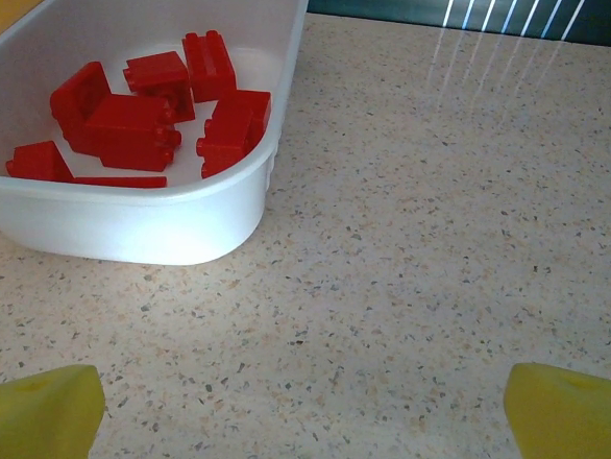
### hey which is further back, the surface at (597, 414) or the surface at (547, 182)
surface at (547, 182)

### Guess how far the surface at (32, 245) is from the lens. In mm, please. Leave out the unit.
195

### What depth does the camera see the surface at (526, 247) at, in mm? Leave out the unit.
225

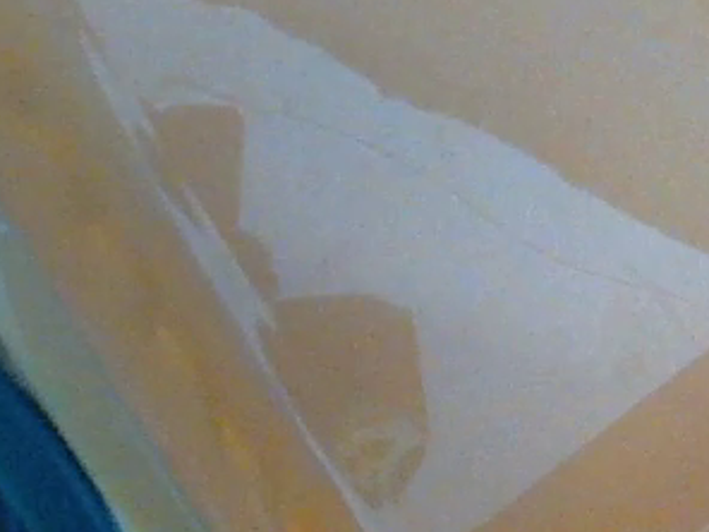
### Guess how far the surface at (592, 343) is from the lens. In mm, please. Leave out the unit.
150

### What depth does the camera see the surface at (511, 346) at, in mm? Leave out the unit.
147

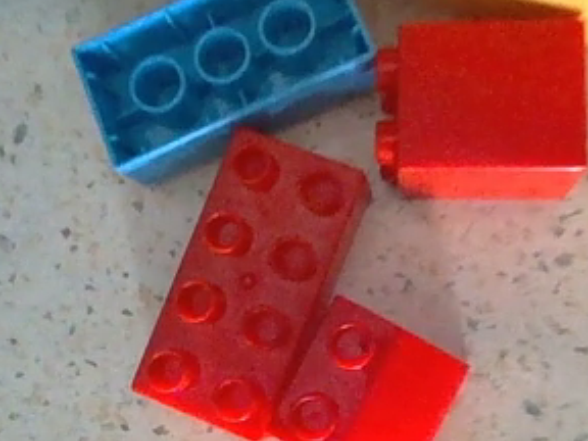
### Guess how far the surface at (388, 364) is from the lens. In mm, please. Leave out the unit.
159

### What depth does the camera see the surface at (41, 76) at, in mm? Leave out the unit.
214

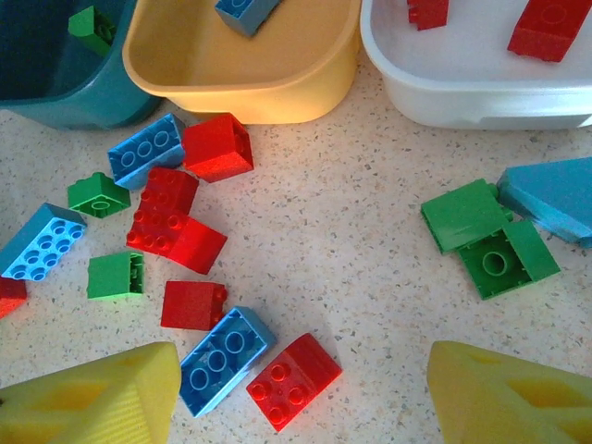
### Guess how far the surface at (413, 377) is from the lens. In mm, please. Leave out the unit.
207

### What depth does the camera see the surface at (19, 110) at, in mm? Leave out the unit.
277

